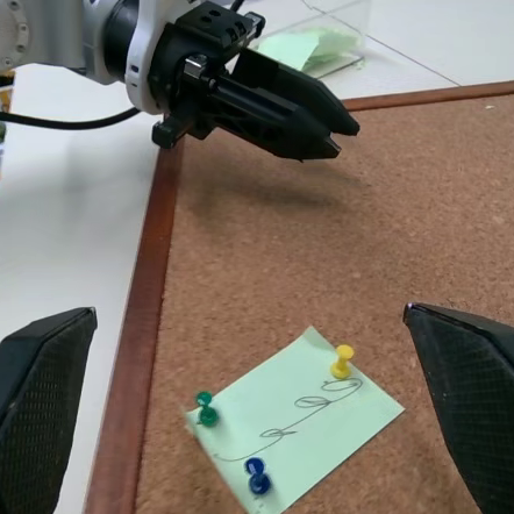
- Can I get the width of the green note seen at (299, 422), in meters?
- About 0.06 m, judging by the image.
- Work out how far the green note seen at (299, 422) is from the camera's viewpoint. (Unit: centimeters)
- The green note seen at (299, 422) sits about 17 cm away.
